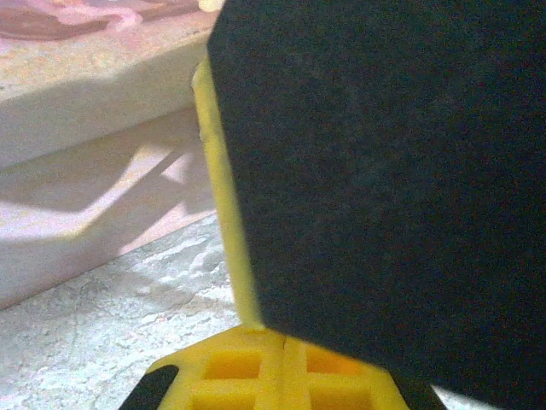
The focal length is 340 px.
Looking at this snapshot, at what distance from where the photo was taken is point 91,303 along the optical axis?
126 mm

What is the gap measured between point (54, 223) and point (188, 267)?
5.0 centimetres

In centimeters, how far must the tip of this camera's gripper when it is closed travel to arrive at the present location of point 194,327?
4.6

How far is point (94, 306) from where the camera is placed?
0.412 ft

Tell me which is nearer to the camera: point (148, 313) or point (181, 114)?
point (181, 114)

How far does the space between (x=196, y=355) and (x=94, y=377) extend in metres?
0.073

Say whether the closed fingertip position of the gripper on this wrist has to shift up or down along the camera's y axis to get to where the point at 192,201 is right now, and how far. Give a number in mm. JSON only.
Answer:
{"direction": "up", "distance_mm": 37}

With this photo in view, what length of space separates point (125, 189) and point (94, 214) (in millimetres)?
14

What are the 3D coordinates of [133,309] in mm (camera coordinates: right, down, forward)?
(-54, 39, 126)

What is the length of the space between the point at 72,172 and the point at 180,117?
0.104ft

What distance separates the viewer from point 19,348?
4.65 inches

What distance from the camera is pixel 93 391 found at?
4.46 inches

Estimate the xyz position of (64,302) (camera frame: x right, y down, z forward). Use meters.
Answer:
(-0.081, 0.037, 0.126)

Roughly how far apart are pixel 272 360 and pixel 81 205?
75 millimetres

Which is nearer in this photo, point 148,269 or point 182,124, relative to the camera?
point 182,124

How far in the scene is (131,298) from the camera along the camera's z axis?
12.7cm

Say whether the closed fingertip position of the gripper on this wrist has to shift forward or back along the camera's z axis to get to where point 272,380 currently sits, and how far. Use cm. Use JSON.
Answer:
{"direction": "back", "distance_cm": 3.4}

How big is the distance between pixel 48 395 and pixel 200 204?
0.272 ft

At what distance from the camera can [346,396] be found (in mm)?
58

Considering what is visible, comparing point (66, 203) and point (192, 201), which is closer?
point (66, 203)

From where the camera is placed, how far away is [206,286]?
0.429ft

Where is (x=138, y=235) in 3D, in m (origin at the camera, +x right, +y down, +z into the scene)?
(-0.054, 0.012, 0.129)

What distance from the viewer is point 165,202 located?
121 mm

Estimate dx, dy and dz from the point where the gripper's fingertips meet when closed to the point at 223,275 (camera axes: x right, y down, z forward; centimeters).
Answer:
(-2.2, -0.7, 4.0)

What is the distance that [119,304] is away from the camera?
0.414 feet
